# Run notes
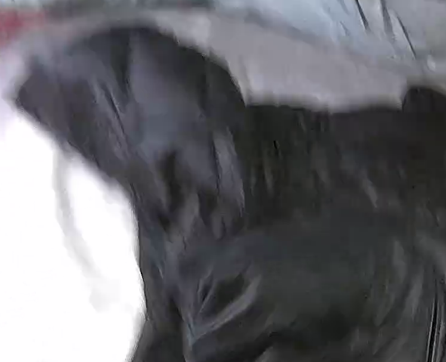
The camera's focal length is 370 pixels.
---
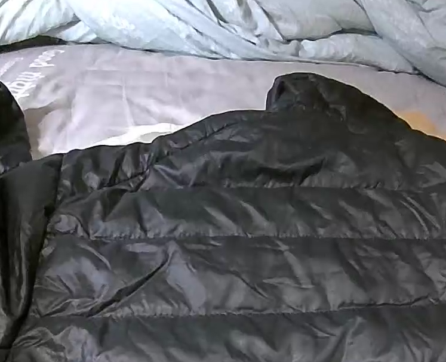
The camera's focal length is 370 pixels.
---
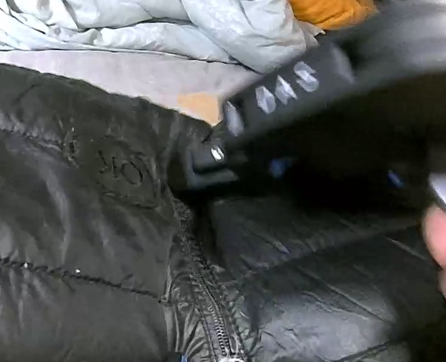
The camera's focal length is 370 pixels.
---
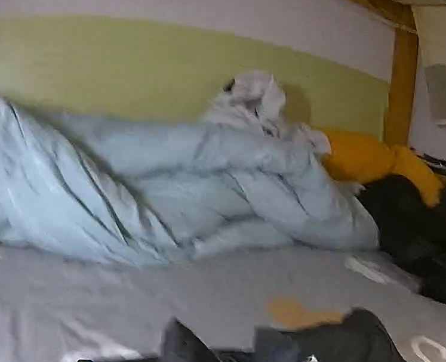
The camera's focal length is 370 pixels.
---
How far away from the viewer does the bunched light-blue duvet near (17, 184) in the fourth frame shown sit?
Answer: 22.4 inches.
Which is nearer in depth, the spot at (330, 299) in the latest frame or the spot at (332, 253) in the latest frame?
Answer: Should be the spot at (330, 299) in the latest frame.
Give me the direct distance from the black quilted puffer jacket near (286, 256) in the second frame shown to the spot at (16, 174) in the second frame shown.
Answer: Best guess: 5.6 inches.
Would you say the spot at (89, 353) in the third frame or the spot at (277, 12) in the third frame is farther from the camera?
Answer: It's the spot at (277, 12) in the third frame.
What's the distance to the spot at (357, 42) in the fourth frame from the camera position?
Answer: Looks like 49.6 inches.
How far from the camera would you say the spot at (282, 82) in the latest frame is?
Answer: Its depth is about 46.3 inches.
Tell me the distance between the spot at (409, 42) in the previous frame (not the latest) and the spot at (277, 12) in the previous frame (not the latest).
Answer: About 25.5 inches apart.
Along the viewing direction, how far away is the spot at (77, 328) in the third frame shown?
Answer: I'd estimate 3.4 inches.
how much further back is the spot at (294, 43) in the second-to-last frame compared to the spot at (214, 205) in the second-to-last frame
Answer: Around 20.9 inches, I think.
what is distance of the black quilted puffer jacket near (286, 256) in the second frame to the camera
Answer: It's roughly 5.8 inches from the lens.
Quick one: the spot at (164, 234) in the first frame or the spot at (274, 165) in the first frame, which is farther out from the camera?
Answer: My answer is the spot at (274, 165) in the first frame.
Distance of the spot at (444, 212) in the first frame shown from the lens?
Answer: 8.8 inches.
